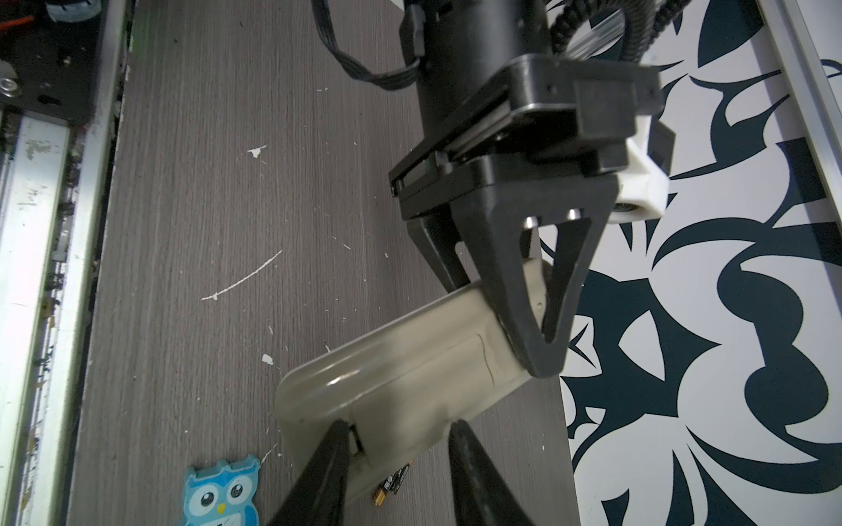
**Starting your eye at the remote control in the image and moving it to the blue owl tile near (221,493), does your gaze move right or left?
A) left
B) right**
A)

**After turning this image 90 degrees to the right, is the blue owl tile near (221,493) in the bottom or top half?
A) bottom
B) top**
B)

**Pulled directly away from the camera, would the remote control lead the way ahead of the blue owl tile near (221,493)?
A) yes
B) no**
B)

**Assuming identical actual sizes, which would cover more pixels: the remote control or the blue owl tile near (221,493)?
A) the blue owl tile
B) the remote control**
B)

